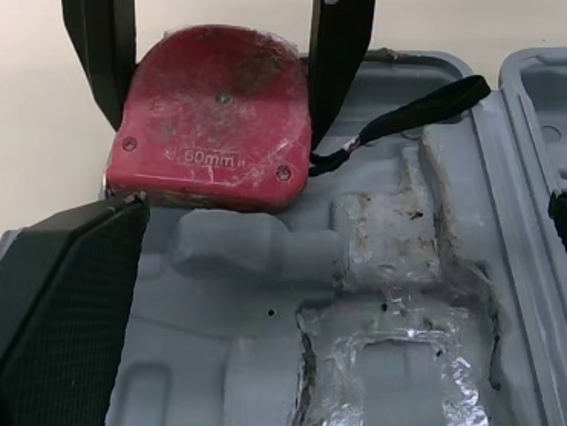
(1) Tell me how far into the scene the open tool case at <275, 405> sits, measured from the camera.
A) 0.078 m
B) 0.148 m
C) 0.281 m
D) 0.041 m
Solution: B
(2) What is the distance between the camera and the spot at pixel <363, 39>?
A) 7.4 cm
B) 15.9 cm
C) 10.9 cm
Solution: B
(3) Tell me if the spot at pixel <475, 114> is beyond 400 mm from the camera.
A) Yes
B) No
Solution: B
